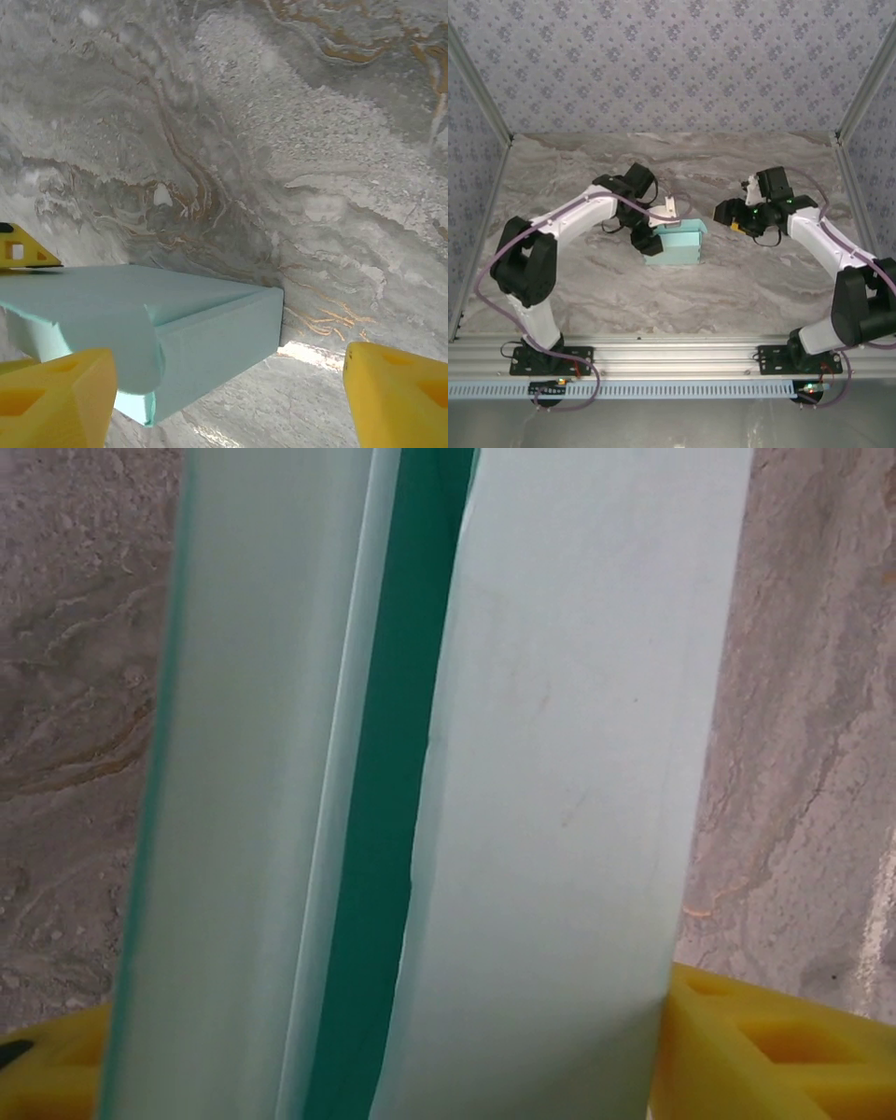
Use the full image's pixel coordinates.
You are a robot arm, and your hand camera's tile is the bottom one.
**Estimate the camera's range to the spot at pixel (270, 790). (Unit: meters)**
0.061 m

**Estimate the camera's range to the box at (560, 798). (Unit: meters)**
0.069 m

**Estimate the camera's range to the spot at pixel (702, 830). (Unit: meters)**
0.186 m

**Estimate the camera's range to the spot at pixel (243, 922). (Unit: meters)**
0.061 m

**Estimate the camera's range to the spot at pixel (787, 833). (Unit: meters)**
0.190 m

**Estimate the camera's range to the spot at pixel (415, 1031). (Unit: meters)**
0.066 m

